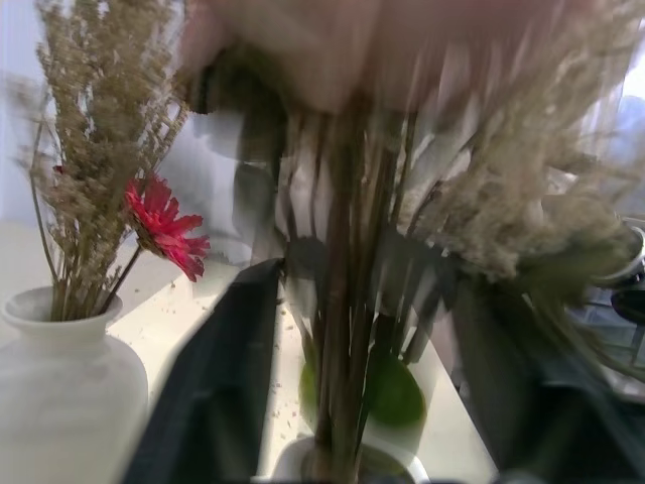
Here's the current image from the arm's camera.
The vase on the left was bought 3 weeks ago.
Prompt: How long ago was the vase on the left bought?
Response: 3 weeks ago

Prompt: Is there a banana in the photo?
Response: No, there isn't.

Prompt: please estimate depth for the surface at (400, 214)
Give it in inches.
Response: Somewhere near 3.5 inches.

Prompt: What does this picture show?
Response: Two dark, blurry gripper fingers reach toward a bunch of stems in a white container, with a white vase of dried plants and a flower to the left.

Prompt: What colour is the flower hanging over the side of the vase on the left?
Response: Pinkish red

